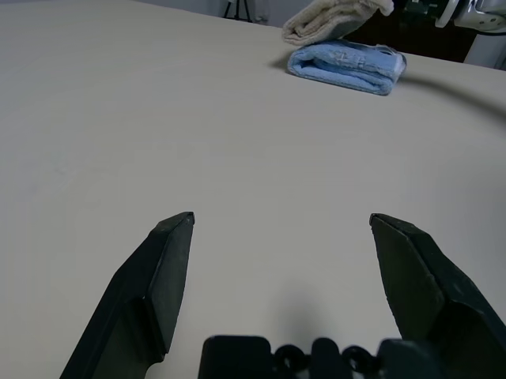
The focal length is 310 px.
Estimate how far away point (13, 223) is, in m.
0.237
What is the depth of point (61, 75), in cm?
48.8
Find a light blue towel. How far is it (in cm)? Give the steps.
Pixel: (357, 66)
Edge pixels: (295, 51), (400, 74)
Size in pixels = √((400 − 295)² + (74 − 51)²) = 107 px
Real size ≈ 17.5 cm
Distance from the camera = focal length × real size / size in pixels = 310 × 17.5 / 107 = 50.7 cm
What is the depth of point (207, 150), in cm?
34.0
